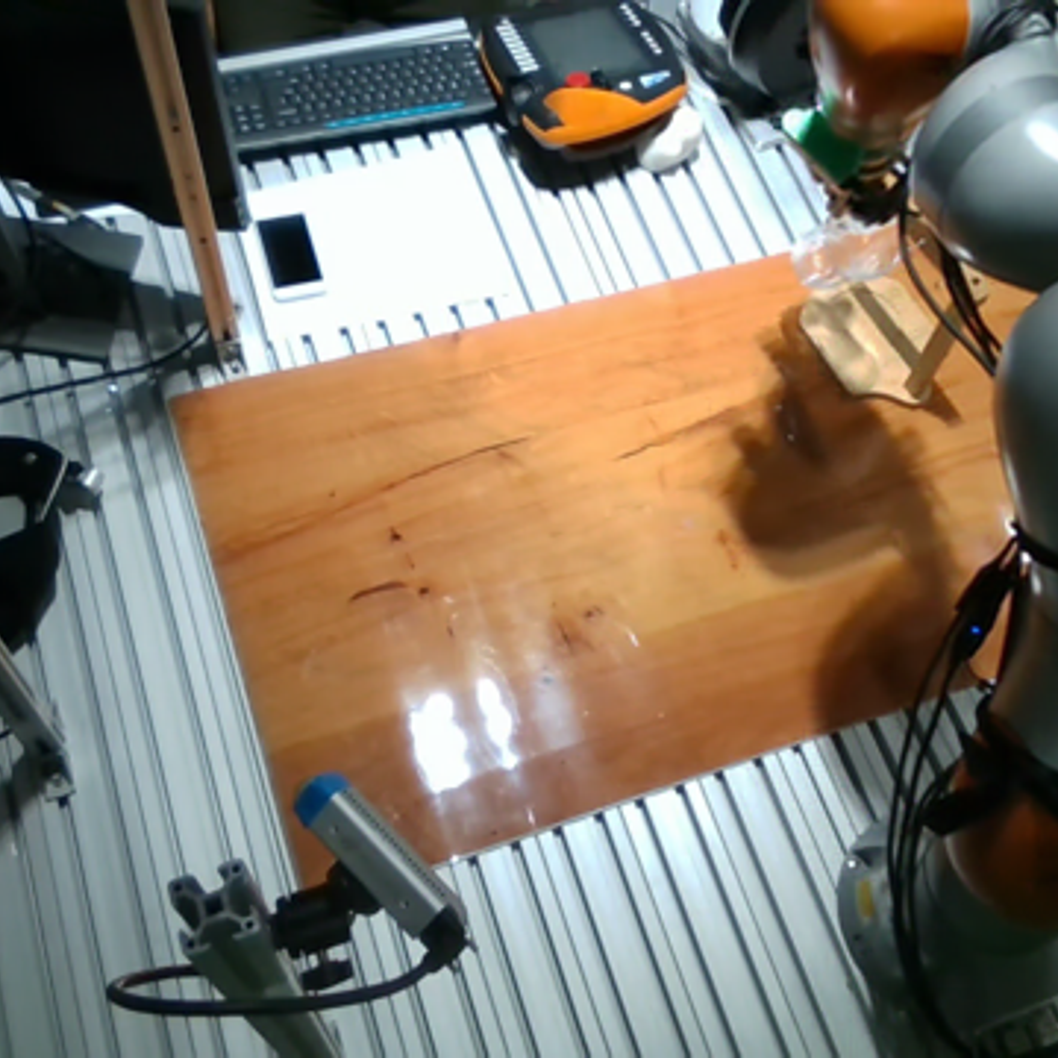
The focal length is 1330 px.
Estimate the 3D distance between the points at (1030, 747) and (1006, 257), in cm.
34.1
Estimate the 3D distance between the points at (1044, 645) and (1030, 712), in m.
0.052
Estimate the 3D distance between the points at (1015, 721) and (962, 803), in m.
0.078
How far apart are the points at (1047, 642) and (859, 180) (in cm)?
55.0
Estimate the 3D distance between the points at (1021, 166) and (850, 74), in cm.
20.4
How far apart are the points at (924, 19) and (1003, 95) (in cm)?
12.8
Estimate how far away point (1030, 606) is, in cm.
93.8
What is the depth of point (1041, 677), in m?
0.928
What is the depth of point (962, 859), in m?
0.981
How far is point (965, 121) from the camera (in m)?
0.915
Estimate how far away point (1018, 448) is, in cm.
82.6
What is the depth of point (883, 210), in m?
1.331
